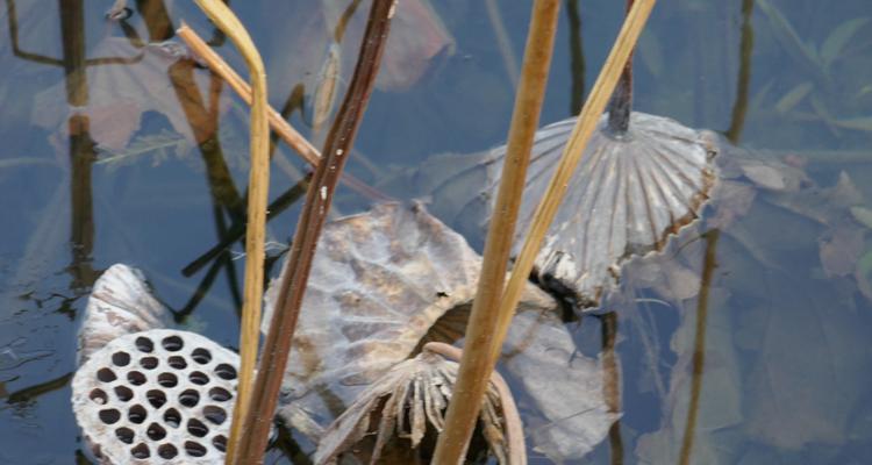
What depth does the camera see the dried stalk at (271,113) at?
[a] 1.0 metres
[b] 0.5 metres

a

Would the spot at pixel (466,176) be more than 3 metres from the camera in this shot?
[a] Yes
[b] No

b

Could you estimate how far the spot at pixel (112,333) is from the camera?
[a] 1.2 metres
[b] 5.0 metres
[c] 10.2 metres
[d] 2.5 metres

a

How far does the spot at pixel (849,299) lie from the point of view of this shot?
[a] 1.3 metres
[b] 0.5 metres
[c] 0.8 metres
[d] 0.3 metres

a

What's the distance from my viewpoint to the spot at pixel (643,310)?
[a] 1.3 metres
[b] 2.4 metres

a

What's the length of the vector from the spot at pixel (112,333) to the dried stalk at (271,113)?
[a] 0.7 metres
[b] 0.4 metres

b

